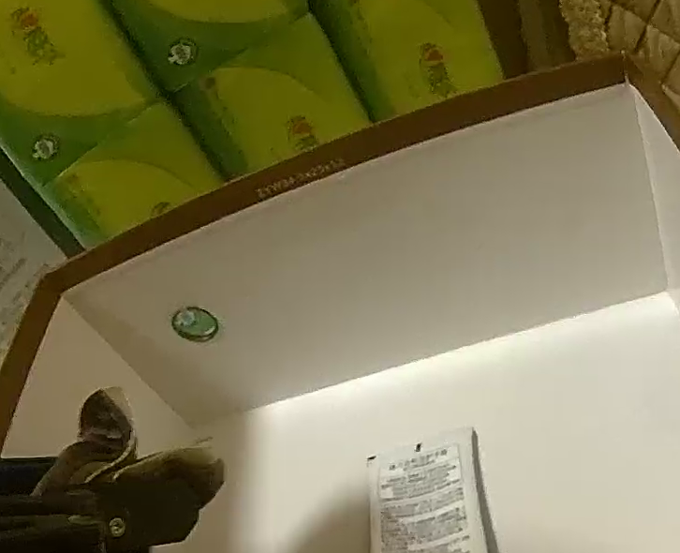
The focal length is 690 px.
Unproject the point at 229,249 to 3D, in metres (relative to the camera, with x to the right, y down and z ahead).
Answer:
(-0.043, -0.011, 0.275)

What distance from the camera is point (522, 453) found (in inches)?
10.09

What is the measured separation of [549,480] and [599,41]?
0.939 feet

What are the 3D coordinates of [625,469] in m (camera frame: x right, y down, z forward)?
(0.103, 0.067, 0.232)

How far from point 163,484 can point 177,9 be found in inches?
8.98

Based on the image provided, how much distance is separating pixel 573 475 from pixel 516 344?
0.071 meters

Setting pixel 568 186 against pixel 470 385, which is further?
pixel 470 385

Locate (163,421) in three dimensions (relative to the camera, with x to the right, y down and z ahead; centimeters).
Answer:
(-8.7, 6.7, 33.2)

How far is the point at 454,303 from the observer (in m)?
0.289

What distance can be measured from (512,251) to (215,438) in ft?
0.558

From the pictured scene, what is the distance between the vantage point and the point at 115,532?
181mm

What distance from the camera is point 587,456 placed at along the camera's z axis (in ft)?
0.795

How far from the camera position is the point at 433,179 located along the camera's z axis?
0.821 ft

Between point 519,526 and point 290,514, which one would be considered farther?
point 290,514

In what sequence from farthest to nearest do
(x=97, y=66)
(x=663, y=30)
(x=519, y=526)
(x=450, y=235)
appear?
(x=663, y=30) → (x=97, y=66) → (x=450, y=235) → (x=519, y=526)

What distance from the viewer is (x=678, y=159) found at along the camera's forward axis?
0.188 meters

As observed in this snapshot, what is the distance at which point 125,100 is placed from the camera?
335mm

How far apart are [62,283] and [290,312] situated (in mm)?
100

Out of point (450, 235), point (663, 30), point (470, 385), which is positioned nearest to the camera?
point (450, 235)

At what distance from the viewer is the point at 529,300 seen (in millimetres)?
286

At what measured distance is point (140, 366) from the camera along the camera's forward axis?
0.321m

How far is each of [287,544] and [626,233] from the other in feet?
0.612

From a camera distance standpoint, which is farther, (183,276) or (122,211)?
(122,211)
